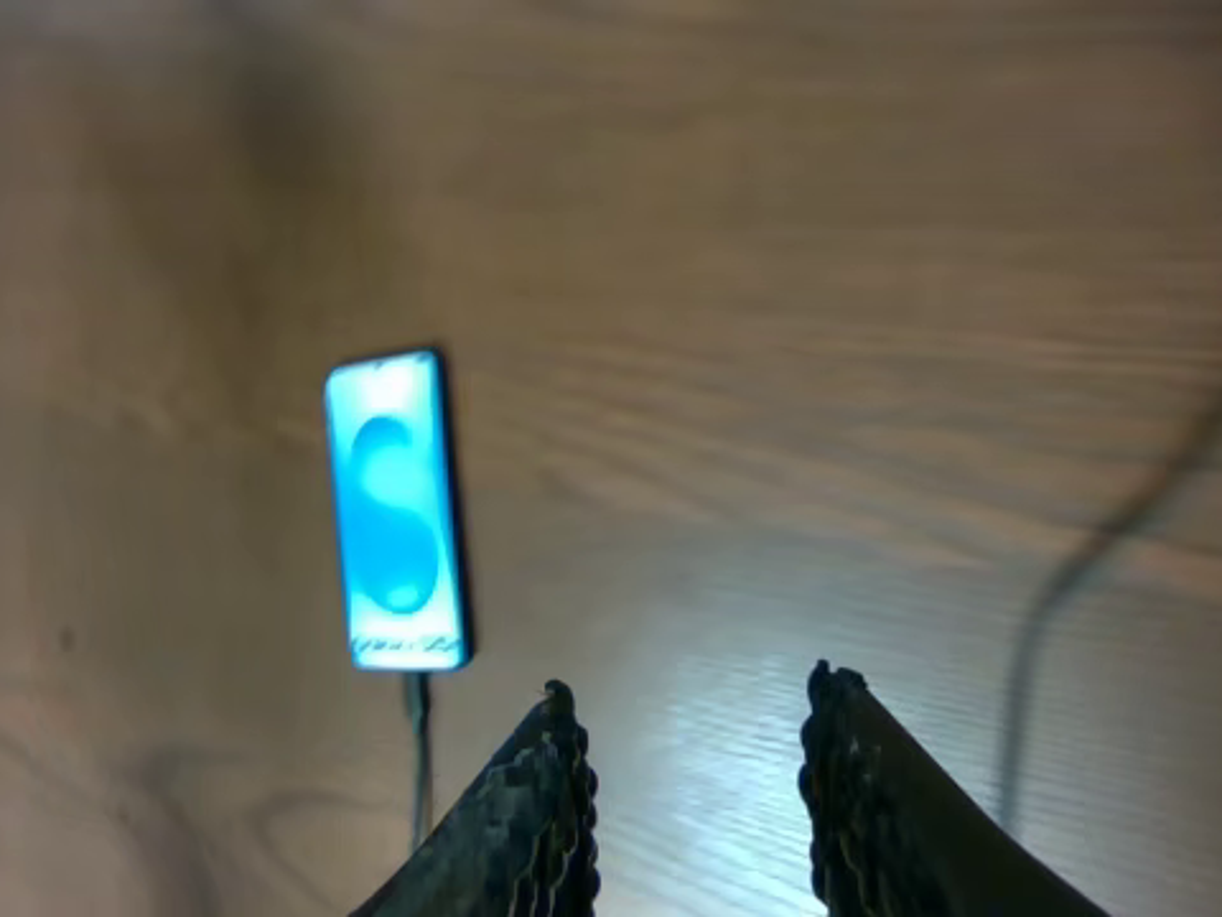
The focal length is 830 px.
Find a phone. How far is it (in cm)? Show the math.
Location: (385, 393)
Opposite edges: (383, 358), (411, 668)
Span in the image = √((411 - 383)² + (668 - 358)²) = 311 px
Real span ≈ 15.6 cm
Distance from the camera = focal length · real span / span in the image = 830 · 15.6 / 311 = 41.6 cm
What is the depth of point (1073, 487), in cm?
30.1
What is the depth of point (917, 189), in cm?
31.9
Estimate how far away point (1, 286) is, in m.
0.550
